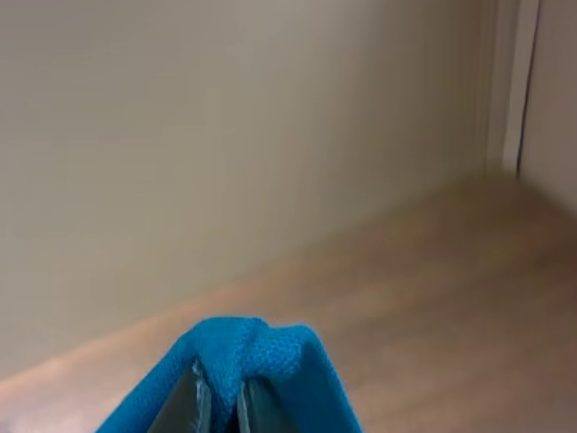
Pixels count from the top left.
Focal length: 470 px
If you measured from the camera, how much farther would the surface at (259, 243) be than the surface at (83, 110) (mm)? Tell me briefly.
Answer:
That's about 276 millimeters.
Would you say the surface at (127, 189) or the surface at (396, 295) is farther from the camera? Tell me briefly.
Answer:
The surface at (396, 295) is farther.
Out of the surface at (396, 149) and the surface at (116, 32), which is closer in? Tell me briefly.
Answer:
The surface at (116, 32) is the nearer one.
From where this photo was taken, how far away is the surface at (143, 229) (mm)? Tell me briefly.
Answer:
Around 726 millimeters.
